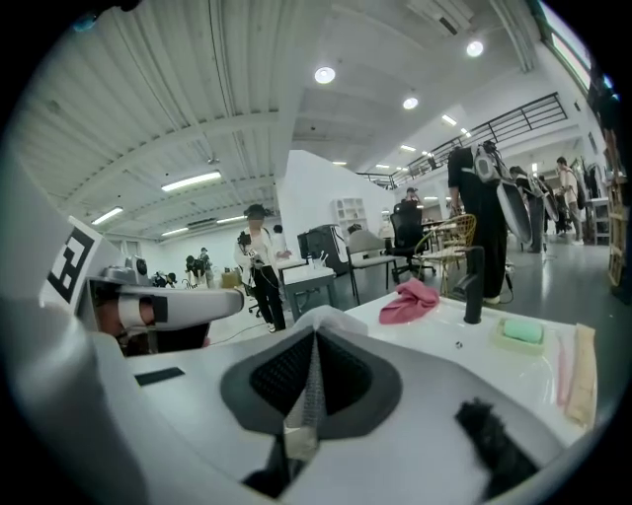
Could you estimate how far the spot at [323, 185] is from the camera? 387.1 cm
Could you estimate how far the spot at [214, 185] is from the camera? 289.8 cm
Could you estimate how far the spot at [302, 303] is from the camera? 142.2 cm
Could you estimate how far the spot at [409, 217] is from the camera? 201.6 cm
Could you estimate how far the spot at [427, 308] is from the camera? 35.3 cm
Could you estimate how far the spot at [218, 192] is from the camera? 295.8 cm
